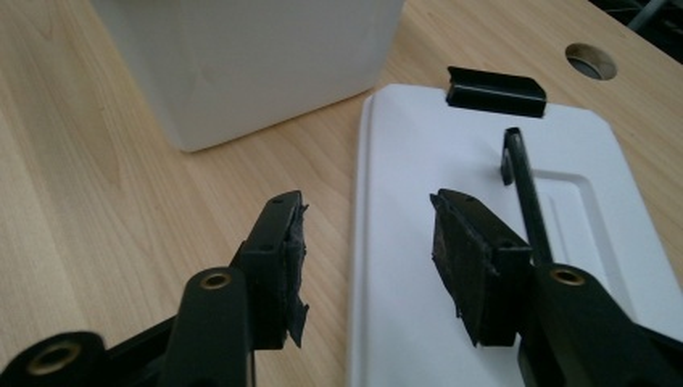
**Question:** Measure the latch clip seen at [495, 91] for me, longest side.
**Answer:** 6.7 cm

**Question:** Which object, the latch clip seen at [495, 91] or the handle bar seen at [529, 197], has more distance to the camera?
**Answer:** the latch clip

